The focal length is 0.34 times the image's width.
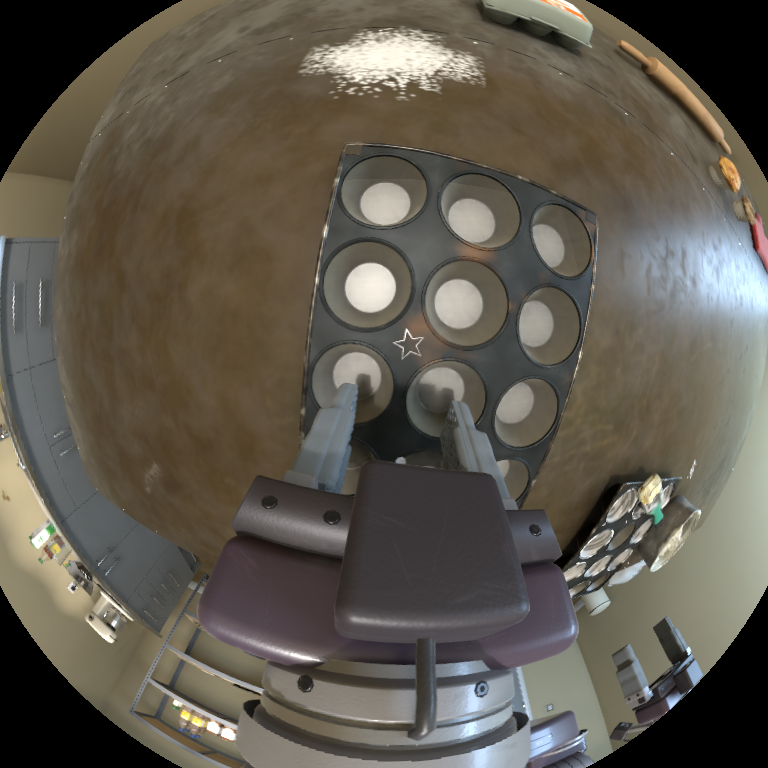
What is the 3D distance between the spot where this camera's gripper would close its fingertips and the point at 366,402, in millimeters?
56

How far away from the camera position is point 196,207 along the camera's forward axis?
167mm

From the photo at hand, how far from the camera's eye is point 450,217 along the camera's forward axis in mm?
168

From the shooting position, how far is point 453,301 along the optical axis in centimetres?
18.7

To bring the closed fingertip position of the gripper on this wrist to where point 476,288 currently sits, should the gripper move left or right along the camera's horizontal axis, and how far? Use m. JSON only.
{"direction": "right", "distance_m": 0.061}

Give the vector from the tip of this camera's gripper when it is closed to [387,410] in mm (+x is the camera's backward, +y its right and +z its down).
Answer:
(-26, -8, 2)

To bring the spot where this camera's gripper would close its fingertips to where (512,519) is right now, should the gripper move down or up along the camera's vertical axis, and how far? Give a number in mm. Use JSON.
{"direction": "down", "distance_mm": 25}

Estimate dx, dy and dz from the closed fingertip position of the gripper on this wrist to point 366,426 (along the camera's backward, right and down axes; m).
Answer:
(-0.031, -0.023, 0.014)

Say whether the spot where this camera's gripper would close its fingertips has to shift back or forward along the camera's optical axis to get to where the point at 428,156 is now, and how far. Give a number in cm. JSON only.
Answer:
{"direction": "back", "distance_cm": 2.6}

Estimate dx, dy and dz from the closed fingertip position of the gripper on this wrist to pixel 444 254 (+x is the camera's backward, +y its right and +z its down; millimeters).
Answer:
(4, 29, -101)

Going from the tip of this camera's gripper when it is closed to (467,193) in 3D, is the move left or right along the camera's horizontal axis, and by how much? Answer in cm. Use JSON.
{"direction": "right", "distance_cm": 5.4}

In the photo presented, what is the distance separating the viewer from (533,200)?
0.444 feet

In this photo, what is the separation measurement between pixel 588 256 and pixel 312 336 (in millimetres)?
224

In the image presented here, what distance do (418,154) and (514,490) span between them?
0.954 ft

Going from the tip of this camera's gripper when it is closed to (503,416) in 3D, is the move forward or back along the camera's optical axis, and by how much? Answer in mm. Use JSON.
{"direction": "forward", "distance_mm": 55}

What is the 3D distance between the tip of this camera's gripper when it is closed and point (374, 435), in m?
0.043

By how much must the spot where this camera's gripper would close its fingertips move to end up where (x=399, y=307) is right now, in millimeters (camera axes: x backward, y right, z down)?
(-15, 0, -69)

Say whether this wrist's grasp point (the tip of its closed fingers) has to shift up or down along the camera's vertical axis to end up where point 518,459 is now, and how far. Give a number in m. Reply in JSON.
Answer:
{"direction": "down", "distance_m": 0.046}

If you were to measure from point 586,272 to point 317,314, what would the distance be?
20.6 centimetres

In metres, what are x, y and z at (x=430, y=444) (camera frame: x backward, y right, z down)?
(-0.191, 0.035, 0.045)
